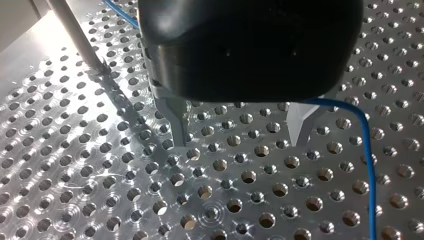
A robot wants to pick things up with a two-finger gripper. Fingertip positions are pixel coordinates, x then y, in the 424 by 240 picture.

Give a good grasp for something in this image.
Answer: [[314, 98], [394, 140]]

